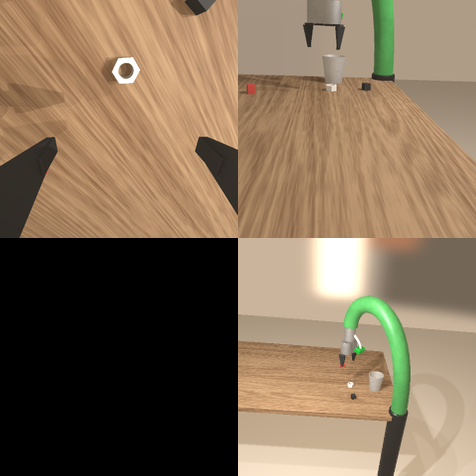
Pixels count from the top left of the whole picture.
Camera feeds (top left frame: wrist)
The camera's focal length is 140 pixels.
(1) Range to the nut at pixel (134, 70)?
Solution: Approximately 19.1 centimeters
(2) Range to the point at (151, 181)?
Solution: Approximately 30.1 centimeters
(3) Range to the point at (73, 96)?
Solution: Approximately 21.8 centimeters
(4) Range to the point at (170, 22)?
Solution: Approximately 18.6 centimeters
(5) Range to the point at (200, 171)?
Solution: Approximately 29.5 centimeters
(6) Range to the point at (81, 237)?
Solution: Approximately 37.7 centimeters
